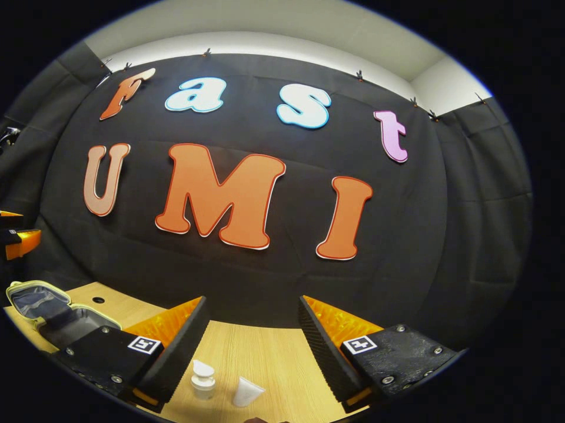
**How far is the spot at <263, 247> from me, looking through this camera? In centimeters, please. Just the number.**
54.2

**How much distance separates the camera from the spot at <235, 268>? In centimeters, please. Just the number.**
53.5

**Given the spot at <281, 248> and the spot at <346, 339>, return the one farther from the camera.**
spot at <281, 248>

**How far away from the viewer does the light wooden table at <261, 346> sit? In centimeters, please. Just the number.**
46.5

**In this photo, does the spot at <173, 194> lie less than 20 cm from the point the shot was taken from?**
Nope.

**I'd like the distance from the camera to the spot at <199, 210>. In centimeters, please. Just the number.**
50.5

